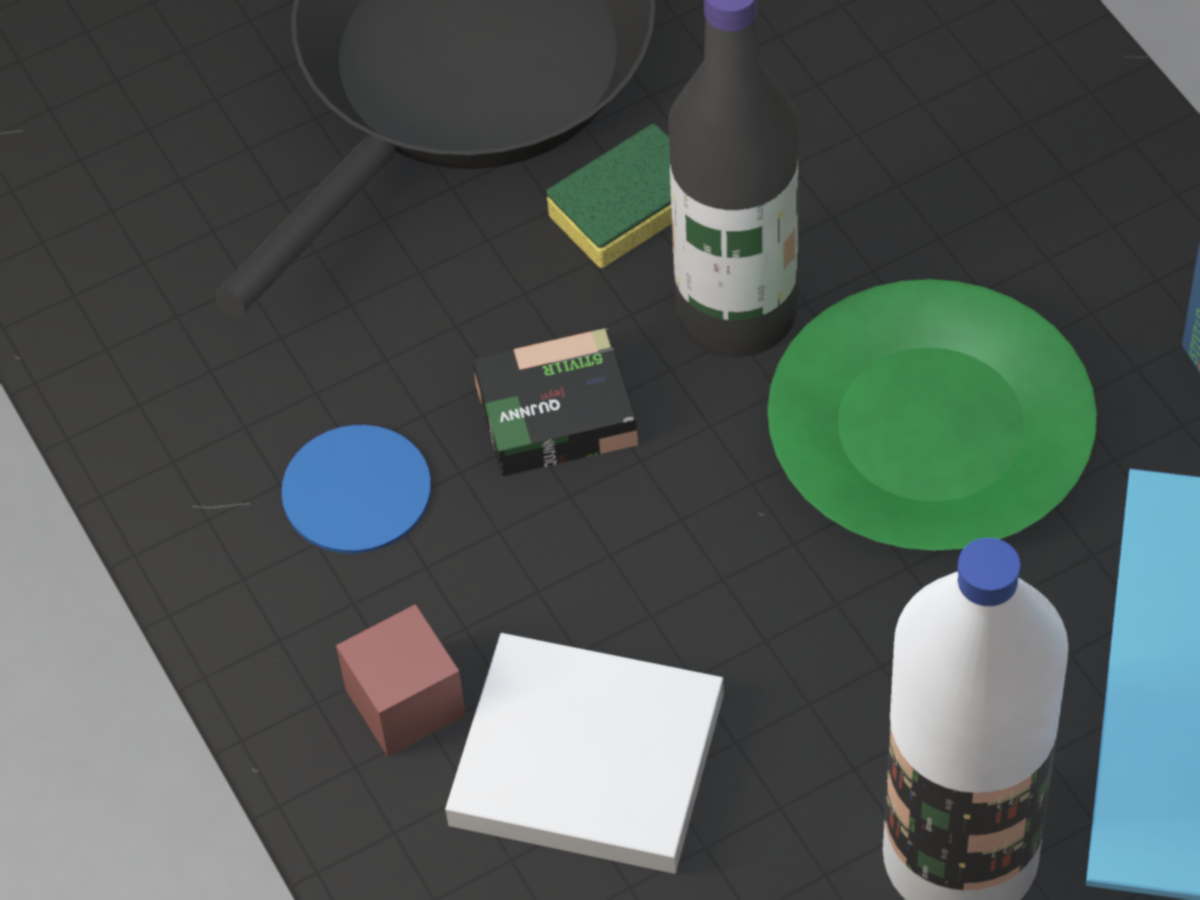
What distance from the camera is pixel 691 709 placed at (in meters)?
1.939

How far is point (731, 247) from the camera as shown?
6.585 feet

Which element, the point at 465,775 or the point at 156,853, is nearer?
the point at 465,775

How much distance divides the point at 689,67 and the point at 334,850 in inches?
24.09

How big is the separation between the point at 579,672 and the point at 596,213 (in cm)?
33.3

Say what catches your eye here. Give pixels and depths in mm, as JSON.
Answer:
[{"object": "coaster", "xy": [356, 489], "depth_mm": 2055}, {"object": "box", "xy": [586, 753], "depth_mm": 1926}]

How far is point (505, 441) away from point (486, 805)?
0.799 feet

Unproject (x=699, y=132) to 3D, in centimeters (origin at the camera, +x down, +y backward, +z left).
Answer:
(-18.3, -194.1, -5.7)

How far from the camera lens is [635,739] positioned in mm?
1930

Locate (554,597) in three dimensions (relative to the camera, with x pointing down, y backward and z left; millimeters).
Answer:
(88, -2011, 27)

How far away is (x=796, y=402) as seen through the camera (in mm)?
2065

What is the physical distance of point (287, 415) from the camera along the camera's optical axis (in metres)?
2.093

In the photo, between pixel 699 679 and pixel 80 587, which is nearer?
pixel 699 679

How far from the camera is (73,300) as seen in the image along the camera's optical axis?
7.053 feet

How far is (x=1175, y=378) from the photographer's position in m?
2.078

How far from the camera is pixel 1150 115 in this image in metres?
2.194

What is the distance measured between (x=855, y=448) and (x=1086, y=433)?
14.0 centimetres

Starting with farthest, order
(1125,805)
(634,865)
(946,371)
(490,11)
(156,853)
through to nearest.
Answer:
1. (156,853)
2. (490,11)
3. (946,371)
4. (634,865)
5. (1125,805)
